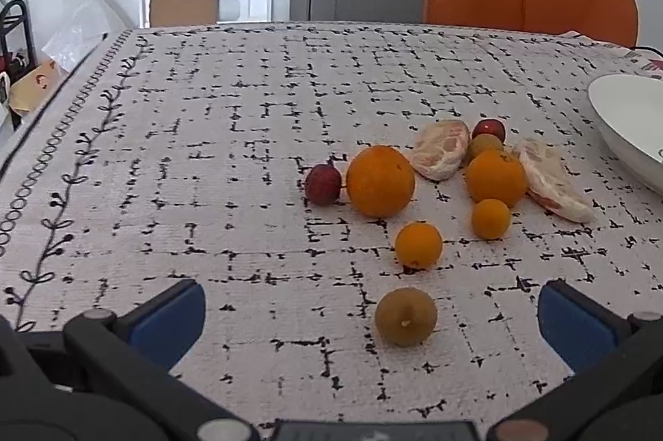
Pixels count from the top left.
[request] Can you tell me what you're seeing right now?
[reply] I see several round fruits in orange, brown and dark red, along with two pale pinkish-white pieces, on a patterned white tablecloth, with part of a white dish on the right and my gripper fingers in front.
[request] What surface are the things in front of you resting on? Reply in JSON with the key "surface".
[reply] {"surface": "table covered with a white patterned cloth"}
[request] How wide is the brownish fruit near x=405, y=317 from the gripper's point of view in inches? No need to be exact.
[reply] Roughly 1 inch.
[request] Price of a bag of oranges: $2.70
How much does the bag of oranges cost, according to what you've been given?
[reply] The bag of oranges costs $2.70.
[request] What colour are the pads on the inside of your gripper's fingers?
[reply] Dark blue
